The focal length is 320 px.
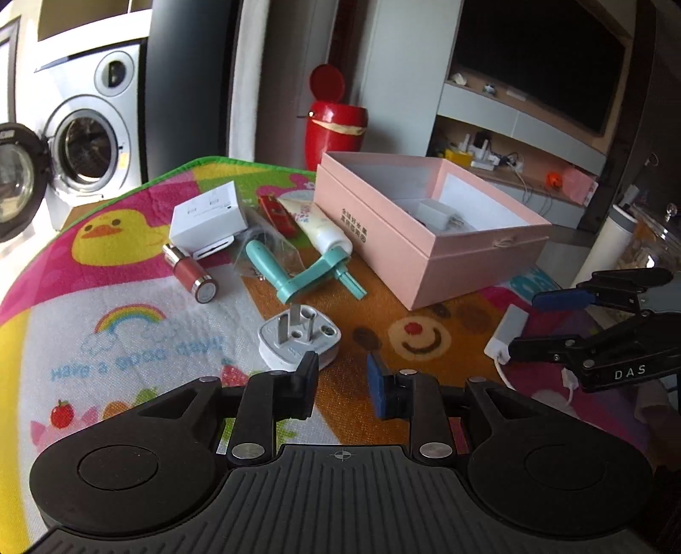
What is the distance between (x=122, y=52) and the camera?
2.396 feet

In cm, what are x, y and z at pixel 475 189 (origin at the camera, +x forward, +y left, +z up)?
(38.9, -18.0, 12.3)

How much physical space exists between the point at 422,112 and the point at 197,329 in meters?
1.755

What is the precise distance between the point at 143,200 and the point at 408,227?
31.6 cm

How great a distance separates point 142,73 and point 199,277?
116.8cm

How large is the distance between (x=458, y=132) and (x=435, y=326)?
2150 mm

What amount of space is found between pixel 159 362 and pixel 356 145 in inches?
48.29

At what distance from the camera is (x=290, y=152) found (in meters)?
1.403

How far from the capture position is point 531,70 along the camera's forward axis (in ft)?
4.885

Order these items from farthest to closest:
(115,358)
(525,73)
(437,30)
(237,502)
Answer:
(525,73) > (437,30) > (115,358) > (237,502)

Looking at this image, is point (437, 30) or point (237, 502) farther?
point (437, 30)

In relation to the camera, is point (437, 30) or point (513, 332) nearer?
point (513, 332)

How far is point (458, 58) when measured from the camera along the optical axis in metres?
1.427

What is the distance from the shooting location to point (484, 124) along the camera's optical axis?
1.675 metres

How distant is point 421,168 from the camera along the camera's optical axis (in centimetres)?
42.1

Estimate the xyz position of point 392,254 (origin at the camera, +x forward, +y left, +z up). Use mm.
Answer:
(259, -41, 22)

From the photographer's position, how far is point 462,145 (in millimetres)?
2008

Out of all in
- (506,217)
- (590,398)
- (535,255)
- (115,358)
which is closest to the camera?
(115,358)

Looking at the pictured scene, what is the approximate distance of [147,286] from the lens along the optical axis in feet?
0.728

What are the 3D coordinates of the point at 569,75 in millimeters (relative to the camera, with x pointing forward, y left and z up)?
(1498, -1661, 1500)

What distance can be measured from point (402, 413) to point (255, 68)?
3.978ft

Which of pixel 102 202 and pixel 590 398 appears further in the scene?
pixel 102 202

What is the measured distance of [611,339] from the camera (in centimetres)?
13.8
